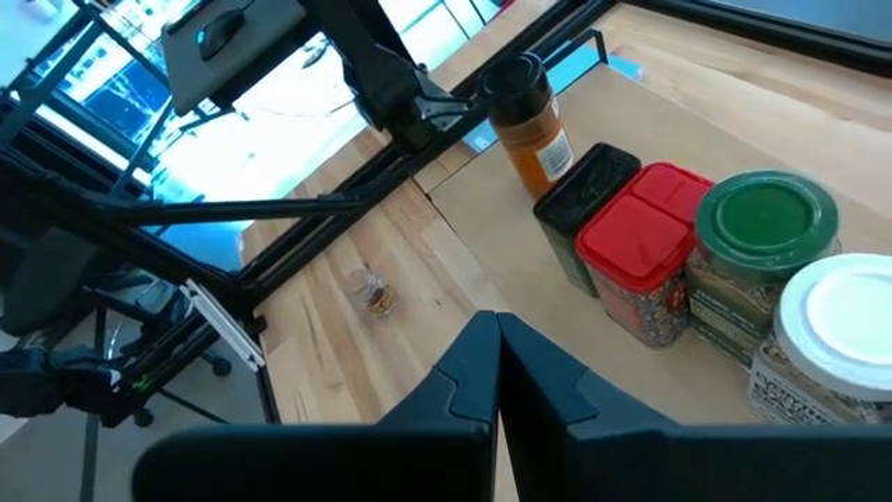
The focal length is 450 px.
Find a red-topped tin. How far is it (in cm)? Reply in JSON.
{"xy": [636, 239], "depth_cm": 21.5}
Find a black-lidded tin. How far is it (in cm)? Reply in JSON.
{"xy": [608, 166], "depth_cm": 24.5}
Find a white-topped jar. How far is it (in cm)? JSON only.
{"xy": [834, 308], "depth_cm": 14.4}
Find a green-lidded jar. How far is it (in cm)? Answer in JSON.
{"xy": [767, 214], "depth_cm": 16.8}
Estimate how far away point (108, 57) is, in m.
2.55
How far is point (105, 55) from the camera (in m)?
2.54
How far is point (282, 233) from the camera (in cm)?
73.6
